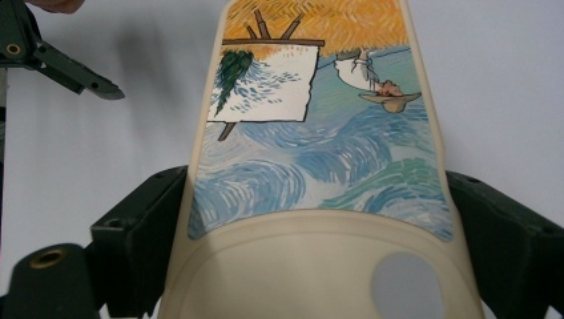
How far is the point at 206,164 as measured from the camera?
83 millimetres

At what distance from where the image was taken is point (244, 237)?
0.072 meters

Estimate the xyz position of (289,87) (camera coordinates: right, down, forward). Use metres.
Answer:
(0.002, -0.023, 0.091)

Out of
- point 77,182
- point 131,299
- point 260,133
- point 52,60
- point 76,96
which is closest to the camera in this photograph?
point 131,299

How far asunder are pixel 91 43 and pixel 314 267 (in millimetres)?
320

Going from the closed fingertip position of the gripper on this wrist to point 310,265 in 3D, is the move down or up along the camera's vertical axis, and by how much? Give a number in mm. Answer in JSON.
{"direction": "down", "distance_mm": 19}

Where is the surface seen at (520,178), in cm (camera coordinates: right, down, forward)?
(14.6, 1.2, 17.5)

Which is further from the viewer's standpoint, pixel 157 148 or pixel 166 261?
pixel 157 148

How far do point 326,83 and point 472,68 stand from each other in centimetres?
18.3

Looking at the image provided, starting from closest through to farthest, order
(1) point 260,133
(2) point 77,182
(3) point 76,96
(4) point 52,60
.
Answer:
1. (1) point 260,133
2. (4) point 52,60
3. (2) point 77,182
4. (3) point 76,96

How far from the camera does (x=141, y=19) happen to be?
28.7 centimetres

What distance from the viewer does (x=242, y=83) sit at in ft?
0.303

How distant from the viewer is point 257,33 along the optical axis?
0.101 meters

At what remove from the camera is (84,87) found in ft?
0.517

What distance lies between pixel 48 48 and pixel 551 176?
289mm

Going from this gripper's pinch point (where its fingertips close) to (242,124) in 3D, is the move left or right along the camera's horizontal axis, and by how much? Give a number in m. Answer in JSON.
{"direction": "left", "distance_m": 0.020}

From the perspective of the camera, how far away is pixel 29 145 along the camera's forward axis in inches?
9.30

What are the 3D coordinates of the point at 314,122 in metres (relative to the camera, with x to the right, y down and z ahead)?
(0.010, -0.011, 0.084)

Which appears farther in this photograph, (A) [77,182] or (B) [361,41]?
(A) [77,182]

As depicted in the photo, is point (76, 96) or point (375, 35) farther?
point (76, 96)

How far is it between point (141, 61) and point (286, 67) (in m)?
0.218

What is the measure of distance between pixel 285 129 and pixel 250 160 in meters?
0.014

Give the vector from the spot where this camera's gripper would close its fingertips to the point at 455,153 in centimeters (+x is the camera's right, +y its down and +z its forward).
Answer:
(10.4, -1.0, 7.5)

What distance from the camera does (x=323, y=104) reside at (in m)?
0.087

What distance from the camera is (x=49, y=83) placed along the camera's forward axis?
0.868 ft

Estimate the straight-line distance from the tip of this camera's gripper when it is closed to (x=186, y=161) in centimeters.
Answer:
12.5

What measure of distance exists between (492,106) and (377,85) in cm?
16.1
